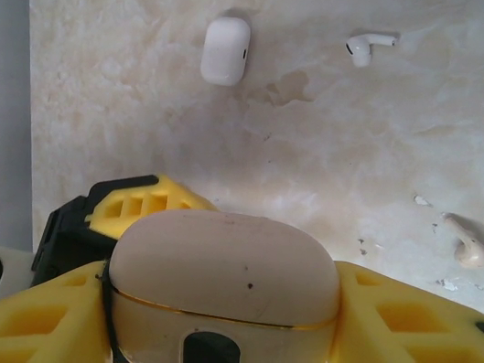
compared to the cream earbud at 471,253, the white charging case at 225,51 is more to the left in this shot.
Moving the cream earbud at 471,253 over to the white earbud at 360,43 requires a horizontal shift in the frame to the left.
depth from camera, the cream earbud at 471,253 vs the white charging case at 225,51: closer
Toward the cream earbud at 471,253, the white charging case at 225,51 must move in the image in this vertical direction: down.
